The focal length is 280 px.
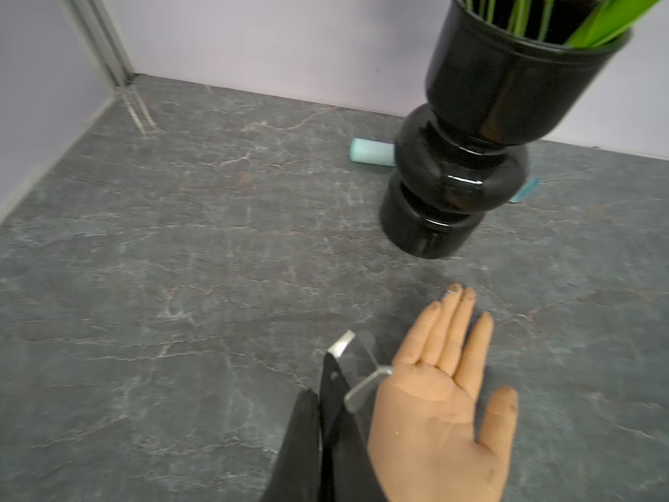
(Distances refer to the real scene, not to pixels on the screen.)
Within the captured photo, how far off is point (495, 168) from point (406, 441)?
181 millimetres

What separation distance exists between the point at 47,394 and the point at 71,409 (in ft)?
0.078

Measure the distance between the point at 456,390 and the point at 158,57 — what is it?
547 mm

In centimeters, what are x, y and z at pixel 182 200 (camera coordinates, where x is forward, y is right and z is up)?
(29.9, -16.8, 5.3)

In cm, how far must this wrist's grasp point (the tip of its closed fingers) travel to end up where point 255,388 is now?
14.3

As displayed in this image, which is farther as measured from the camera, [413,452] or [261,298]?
[261,298]

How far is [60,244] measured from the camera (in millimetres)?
260

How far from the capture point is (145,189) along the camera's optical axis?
0.302m

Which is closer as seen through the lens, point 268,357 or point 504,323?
point 268,357

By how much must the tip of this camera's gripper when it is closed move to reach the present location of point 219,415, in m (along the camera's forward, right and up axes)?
(0.110, -0.080, -0.065)

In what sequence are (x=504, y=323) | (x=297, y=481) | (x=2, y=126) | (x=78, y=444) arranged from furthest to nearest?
(x=2, y=126) > (x=504, y=323) > (x=78, y=444) > (x=297, y=481)

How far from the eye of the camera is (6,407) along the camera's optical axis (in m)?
0.192

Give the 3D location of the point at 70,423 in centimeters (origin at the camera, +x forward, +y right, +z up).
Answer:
(19.2, -19.2, -11.7)

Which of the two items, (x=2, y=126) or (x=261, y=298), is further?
(x=2, y=126)

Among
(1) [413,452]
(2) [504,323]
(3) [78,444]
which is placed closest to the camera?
(1) [413,452]

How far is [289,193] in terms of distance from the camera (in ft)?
1.043

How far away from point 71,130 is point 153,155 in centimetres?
16.4

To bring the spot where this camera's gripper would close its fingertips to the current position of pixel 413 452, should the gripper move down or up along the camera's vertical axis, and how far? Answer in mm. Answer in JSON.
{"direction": "down", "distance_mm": 57}

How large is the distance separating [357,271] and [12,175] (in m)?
0.419

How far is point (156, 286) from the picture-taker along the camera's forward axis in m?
0.249

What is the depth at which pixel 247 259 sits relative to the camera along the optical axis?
0.890 feet

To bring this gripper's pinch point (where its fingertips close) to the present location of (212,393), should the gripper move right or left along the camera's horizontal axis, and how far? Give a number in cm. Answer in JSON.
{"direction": "left", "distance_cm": 8.8}

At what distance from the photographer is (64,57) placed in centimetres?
35.1

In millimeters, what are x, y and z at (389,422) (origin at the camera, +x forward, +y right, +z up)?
(173, 32, -96)

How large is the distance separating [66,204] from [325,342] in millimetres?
308

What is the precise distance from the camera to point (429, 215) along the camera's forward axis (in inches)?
9.86

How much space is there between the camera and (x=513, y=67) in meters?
0.150
